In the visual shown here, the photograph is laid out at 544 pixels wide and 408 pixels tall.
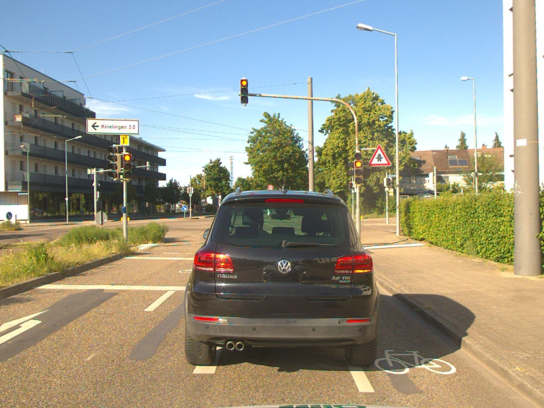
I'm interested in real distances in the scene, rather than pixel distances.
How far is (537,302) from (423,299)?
1.60 meters

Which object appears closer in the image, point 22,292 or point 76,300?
point 76,300

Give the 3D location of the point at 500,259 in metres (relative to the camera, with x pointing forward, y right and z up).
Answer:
(13.25, 5.61, -1.31)

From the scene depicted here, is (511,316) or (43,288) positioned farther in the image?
(43,288)

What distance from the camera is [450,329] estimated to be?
21.6 feet

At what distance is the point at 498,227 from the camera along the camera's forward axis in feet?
41.6

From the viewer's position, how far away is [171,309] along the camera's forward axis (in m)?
8.16

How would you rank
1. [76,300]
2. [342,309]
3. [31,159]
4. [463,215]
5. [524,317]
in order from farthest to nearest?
[31,159]
[463,215]
[76,300]
[524,317]
[342,309]

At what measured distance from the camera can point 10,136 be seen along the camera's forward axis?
189ft

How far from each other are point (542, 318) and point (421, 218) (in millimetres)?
13451

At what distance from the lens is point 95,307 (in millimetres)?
8173

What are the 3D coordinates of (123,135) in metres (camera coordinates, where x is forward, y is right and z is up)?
(19.50, -5.19, 2.28)

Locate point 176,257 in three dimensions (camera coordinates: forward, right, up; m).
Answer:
(15.98, -2.75, -1.48)

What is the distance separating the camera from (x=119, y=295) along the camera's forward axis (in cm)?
938

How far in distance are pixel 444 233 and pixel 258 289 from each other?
1358 centimetres

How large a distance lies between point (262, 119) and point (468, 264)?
5861 cm

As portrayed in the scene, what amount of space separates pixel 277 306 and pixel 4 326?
403cm

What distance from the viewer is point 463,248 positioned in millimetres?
15729

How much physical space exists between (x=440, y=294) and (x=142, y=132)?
1346 cm

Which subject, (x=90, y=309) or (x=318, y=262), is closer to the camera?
(x=318, y=262)

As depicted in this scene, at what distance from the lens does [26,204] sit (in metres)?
58.4

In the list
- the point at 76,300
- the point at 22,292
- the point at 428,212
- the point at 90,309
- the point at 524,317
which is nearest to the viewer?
the point at 524,317

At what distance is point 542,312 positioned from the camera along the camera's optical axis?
706 cm
